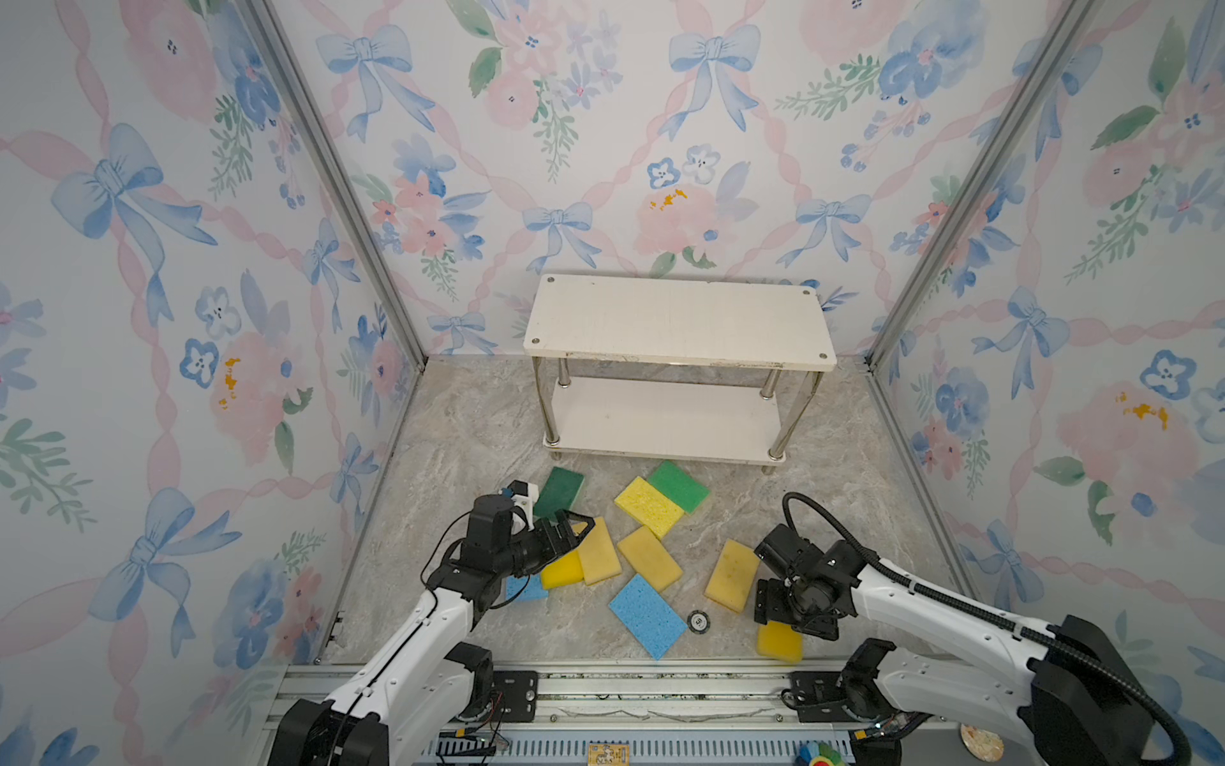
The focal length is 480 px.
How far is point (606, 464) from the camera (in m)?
1.032
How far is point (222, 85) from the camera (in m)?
0.649
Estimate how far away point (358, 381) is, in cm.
100.5
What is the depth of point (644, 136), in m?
0.864
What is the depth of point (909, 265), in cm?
105.7
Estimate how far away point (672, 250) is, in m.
1.038
